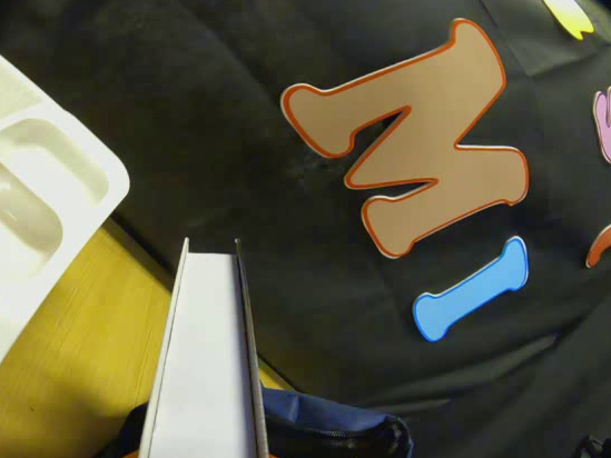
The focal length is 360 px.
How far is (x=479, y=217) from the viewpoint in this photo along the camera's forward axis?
518 millimetres

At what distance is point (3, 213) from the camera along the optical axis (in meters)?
0.16

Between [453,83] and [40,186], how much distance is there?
1.437ft

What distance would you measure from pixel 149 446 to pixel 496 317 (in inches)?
30.51

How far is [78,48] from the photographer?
30.8 centimetres

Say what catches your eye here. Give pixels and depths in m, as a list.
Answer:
- book (206, 388): 0.105 m

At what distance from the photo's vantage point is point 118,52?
12.54 inches

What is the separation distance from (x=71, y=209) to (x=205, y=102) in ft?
0.73

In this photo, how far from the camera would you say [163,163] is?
40.2 centimetres

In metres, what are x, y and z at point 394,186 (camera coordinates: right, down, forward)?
(0.119, -0.066, 0.460)

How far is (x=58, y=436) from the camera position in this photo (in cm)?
20.8

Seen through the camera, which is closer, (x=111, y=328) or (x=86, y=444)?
(x=86, y=444)

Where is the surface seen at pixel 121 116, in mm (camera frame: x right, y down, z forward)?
(-200, -161, 361)

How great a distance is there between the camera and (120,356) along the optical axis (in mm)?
350

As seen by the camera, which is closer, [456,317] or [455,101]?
[455,101]

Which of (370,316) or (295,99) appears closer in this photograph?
(295,99)

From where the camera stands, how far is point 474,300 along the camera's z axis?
63.9 centimetres

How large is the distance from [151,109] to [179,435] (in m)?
0.38
